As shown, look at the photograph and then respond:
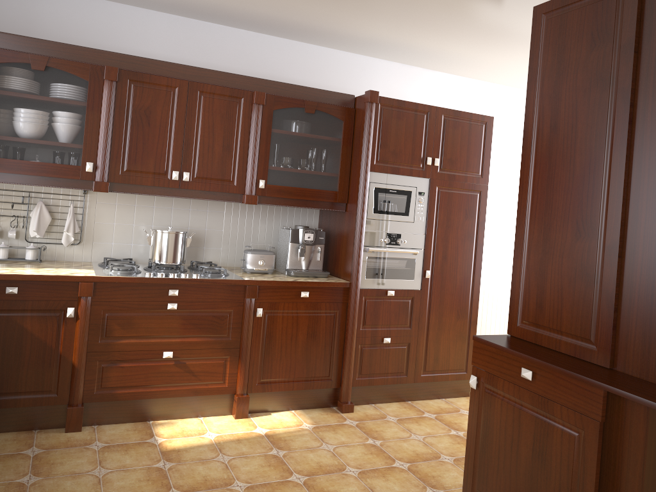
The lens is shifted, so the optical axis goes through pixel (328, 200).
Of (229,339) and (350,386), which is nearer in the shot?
(229,339)

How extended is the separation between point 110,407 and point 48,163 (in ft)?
4.44

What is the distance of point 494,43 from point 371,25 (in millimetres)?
831

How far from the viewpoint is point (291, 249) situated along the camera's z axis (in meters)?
3.69

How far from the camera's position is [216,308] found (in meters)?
3.27

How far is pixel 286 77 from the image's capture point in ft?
13.2

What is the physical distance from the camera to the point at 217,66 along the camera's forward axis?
12.6ft

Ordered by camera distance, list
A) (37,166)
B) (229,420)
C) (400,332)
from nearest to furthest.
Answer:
(37,166) → (229,420) → (400,332)

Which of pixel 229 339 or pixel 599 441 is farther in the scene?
pixel 229 339

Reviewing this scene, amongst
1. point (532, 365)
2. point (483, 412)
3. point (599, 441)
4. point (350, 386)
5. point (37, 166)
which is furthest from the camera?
point (350, 386)

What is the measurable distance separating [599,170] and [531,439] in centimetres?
99

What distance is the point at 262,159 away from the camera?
3491 mm

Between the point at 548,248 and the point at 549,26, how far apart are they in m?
0.91

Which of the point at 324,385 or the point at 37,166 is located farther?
the point at 324,385

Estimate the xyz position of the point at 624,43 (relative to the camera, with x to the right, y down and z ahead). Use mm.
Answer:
(1045, -552, 1994)

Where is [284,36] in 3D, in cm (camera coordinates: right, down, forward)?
(-30, -115, 397)

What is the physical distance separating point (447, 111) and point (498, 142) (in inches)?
44.3

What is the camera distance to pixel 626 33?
6.53ft

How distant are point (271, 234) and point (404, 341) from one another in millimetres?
1175

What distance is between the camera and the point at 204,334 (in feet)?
10.7

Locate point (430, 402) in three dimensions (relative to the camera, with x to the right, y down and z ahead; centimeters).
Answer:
(70, 138, 388)

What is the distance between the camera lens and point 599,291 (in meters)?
2.01

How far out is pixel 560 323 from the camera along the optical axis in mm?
2149
